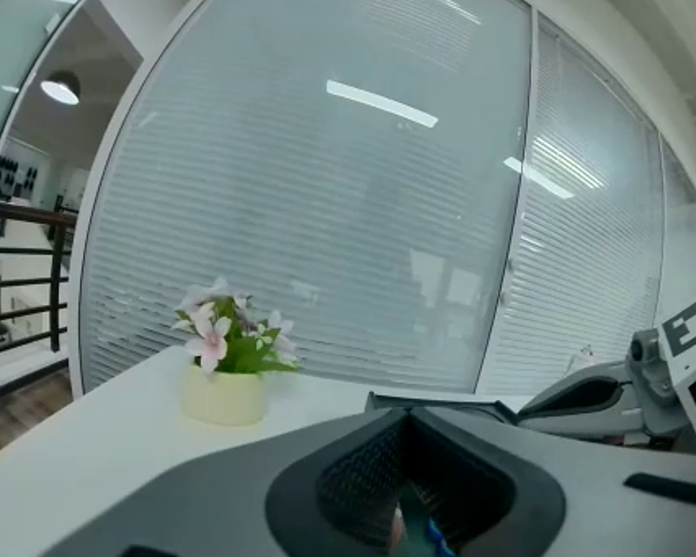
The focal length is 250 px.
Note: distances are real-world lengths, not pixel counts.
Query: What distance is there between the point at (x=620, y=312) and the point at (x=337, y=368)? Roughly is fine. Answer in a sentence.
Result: The 3D distance between the point at (x=620, y=312) and the point at (x=337, y=368) comes to 113 cm.
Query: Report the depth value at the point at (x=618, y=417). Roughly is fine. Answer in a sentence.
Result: The depth of the point at (x=618, y=417) is 9 cm.
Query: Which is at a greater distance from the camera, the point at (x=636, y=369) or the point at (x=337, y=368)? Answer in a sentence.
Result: Depth comparison of the point at (x=636, y=369) and the point at (x=337, y=368): the farther is the point at (x=337, y=368).
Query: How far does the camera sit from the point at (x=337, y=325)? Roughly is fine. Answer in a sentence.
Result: The depth of the point at (x=337, y=325) is 57 cm.
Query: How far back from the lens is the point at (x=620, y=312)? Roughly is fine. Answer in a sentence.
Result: Along the camera's viewing axis, the point at (x=620, y=312) is 61 cm out.
